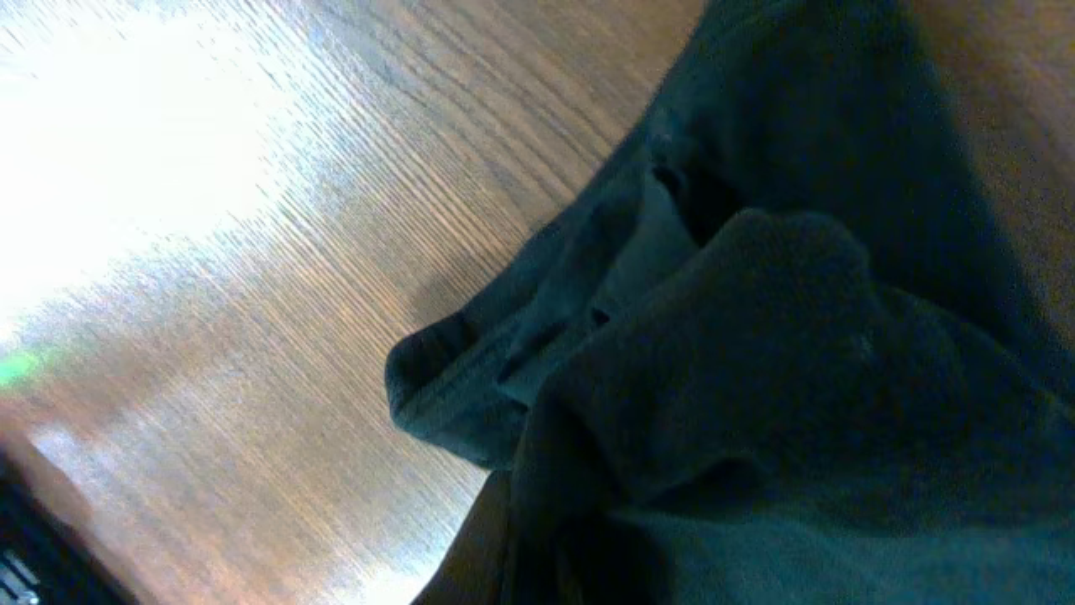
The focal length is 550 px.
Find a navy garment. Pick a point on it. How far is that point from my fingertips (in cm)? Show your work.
Where the fingertips would meet: at (531, 500), depth: about 9.5 cm
Navy garment: at (751, 368), depth: about 9.8 cm
Ahead = object depth - fingertip depth = 9.8 - 9.5 = 0.3 cm
Right of the fingertips: about 3.9 cm
Down from the fingertips: about -2.3 cm
Straight-line distance = sqrt(ahead^2 + right^2 + down^2) = sqrt(0.3^2 + 3.9^2 + (-2.3)^2) = 4.5 cm
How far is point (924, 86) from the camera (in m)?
0.13
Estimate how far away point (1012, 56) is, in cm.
12.7
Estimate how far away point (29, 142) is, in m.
0.22
